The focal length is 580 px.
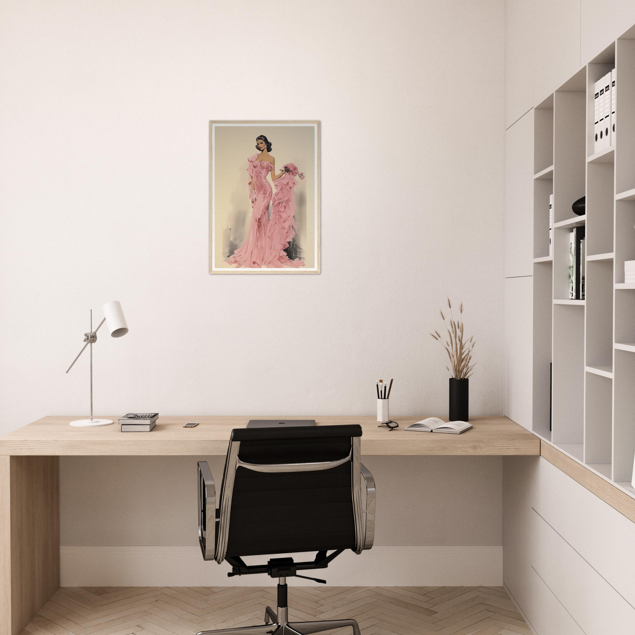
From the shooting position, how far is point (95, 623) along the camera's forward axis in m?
2.56

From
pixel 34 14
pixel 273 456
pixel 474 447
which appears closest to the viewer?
pixel 273 456

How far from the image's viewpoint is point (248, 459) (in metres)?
1.88

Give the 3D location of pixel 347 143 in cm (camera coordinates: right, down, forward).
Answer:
(15, -88, 294)

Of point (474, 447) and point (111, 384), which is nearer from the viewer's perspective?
point (474, 447)

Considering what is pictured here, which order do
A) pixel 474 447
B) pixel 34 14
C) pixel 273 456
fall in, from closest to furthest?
pixel 273 456 → pixel 474 447 → pixel 34 14

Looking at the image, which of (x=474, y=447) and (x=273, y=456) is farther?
(x=474, y=447)

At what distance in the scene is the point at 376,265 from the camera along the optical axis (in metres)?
2.96

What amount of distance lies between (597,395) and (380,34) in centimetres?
203

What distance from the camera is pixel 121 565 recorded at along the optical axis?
9.69 feet

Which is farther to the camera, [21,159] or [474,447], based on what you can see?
[21,159]

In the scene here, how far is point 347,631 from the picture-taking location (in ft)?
8.29

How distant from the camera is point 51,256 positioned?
9.68 ft

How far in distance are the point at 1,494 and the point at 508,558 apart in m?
2.33

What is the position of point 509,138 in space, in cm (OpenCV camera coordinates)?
(94, -88, 287)

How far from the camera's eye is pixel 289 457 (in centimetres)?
189

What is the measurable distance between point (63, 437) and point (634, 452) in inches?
85.3

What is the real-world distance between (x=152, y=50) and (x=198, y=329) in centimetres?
142

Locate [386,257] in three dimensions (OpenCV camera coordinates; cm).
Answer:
(35, -30, 296)

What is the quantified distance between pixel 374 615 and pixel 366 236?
178cm

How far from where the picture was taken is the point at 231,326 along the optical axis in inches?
117

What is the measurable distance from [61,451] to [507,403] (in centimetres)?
207

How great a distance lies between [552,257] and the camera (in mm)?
2342
